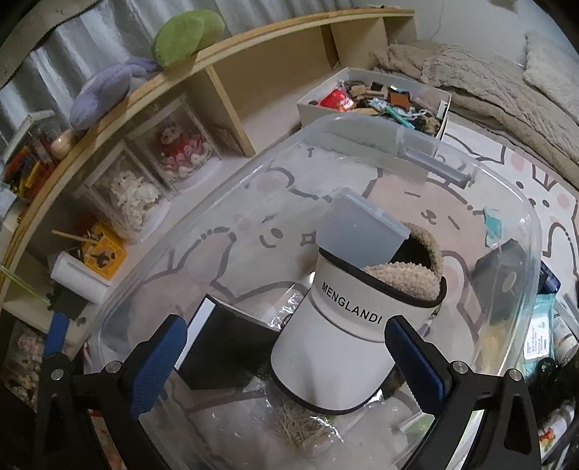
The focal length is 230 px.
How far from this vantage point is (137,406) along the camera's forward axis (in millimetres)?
50

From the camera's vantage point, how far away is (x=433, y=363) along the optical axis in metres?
0.064

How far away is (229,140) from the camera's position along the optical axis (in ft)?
1.761

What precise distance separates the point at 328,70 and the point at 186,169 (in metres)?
0.756

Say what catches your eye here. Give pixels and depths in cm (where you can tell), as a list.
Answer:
- cartoon rug [513,167]
- clear plastic container [528,231]
- wooden shelf [247,38]
- white visor cap [334,353]: 22.1 cm
- fuzzy beige slipper [410,277]: 20.7 cm
- frosted grey lidded box [361,231]: 23.7 cm

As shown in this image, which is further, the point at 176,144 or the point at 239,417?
the point at 176,144

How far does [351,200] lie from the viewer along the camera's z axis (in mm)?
231

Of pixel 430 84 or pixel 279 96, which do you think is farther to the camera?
pixel 279 96

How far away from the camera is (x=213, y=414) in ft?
0.857

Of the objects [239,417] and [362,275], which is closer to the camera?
[362,275]

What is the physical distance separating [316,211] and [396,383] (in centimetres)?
31.0

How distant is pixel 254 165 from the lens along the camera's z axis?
21.5cm

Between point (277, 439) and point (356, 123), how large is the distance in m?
0.409

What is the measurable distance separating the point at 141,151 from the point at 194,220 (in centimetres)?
39.9

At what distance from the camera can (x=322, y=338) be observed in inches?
9.22

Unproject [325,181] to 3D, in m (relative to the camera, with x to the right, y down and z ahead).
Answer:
(0.073, -0.110, 0.467)

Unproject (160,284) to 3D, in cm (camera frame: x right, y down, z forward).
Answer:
(-25.7, 9.6, 41.2)

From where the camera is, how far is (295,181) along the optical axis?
1.585ft
